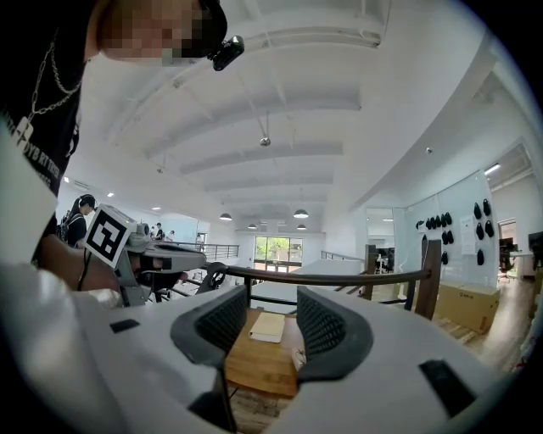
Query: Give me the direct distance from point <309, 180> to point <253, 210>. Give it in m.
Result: 3.04
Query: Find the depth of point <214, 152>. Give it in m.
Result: 3.30
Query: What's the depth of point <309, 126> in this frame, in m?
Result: 2.42
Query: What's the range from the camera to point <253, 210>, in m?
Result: 6.21
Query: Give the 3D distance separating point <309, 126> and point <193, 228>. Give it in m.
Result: 5.71
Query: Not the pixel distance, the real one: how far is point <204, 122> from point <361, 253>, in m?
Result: 4.88
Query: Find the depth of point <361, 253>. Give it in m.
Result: 2.83
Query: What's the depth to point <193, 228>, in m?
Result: 5.26
